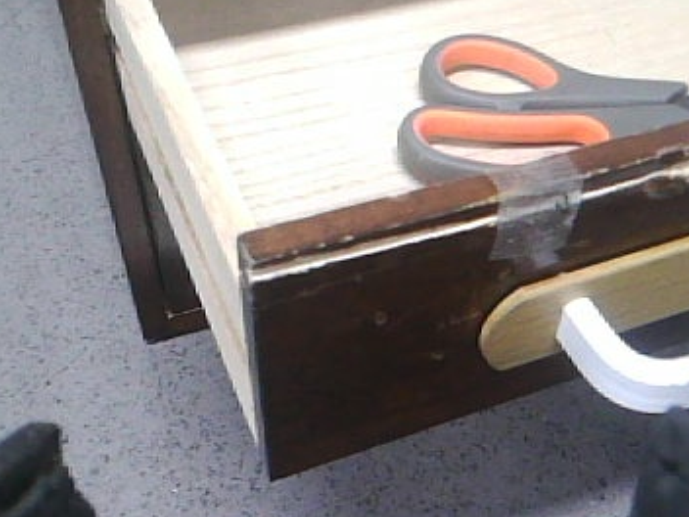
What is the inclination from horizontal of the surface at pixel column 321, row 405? About 89°
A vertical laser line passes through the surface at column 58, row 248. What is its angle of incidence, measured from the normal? About 0°
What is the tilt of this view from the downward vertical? About 47°
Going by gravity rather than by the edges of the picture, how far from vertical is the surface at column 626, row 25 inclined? About 88°
